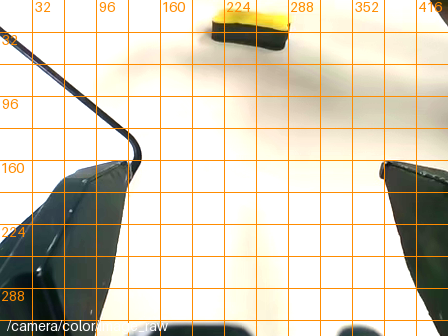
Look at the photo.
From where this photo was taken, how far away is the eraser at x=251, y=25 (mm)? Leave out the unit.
360

